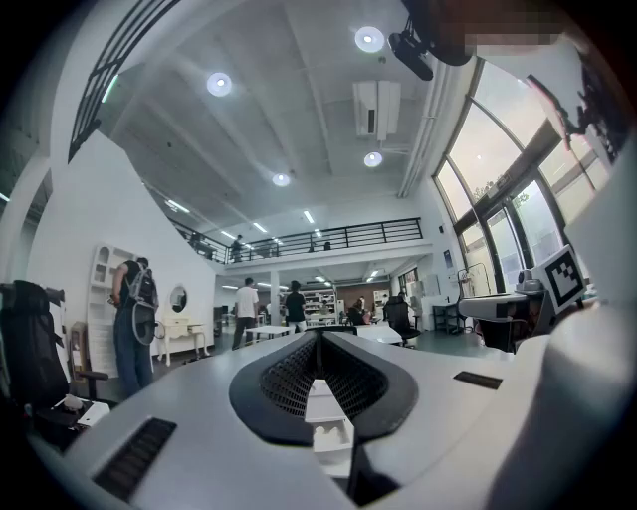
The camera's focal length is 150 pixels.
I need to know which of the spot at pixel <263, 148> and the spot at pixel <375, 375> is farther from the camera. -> The spot at pixel <263, 148>
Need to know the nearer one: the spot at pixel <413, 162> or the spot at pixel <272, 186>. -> The spot at pixel <413, 162>
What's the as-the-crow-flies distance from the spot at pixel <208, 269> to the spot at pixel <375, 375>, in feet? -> 14.2 feet
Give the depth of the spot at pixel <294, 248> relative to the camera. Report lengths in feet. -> 17.4 feet
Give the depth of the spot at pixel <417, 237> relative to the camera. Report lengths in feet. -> 14.5 feet
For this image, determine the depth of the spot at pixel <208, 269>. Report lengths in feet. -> 11.0 feet
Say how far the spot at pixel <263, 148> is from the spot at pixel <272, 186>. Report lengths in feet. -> 5.2 feet
